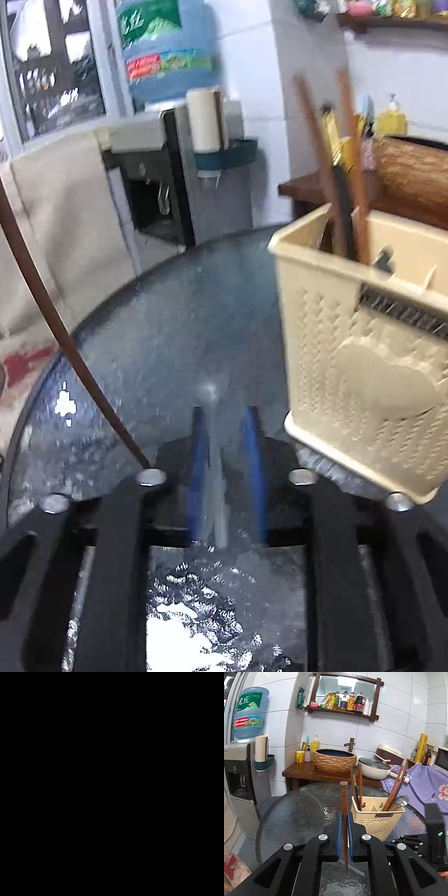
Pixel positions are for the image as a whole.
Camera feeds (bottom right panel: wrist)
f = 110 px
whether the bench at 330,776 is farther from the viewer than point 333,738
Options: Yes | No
No
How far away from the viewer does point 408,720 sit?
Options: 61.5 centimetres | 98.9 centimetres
98.9 centimetres
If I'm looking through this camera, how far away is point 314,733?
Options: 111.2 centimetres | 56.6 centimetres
111.2 centimetres
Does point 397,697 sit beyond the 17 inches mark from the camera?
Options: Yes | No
Yes
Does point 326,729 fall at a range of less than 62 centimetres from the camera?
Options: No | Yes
No
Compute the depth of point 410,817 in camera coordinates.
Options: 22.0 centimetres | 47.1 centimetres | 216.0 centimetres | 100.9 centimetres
47.1 centimetres
